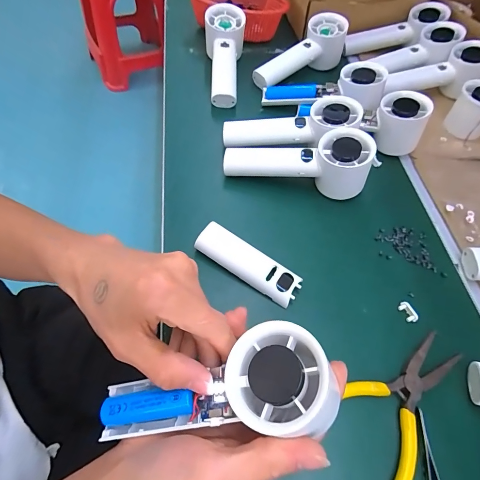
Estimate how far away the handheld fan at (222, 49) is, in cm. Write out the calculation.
Endpoints: (225, 3), (225, 108)
Real size ≈ 15.2 cm
Size in pixels = 108 - 3 = 105 px
Focal length ≈ 320 px
Distance = focal length × real size / size in pixels = 320 × 15.2 / 105 = 46.3 cm
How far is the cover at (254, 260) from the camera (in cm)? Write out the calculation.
Endpoints: (199, 234), (295, 298)
Real size ≈ 10.9 cm
Size in pixels = √((295 - 199)² + (298 - 234)²) = 115 px
Distance = focal length × real size / size in pixels = 320 × 10.9 / 115 = 30.3 cm
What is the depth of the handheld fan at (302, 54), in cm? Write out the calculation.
Endpoints: (261, 89), (342, 15)
Real size ≈ 17.3 cm
Size in pixels = √((342 - 261)² + (89 - 15)²) = 110 px
Distance = focal length × real size / size in pixels = 320 × 17.3 / 110 = 50.3 cm
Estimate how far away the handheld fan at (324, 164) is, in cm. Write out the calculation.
Endpoints: (225, 175), (376, 147)
Real size ≈ 17.2 cm
Size in pixels = √((376 - 225)² + (175 - 147)²) = 154 px
Distance = focal length × real size / size in pixels = 320 × 17.2 / 154 = 35.7 cm
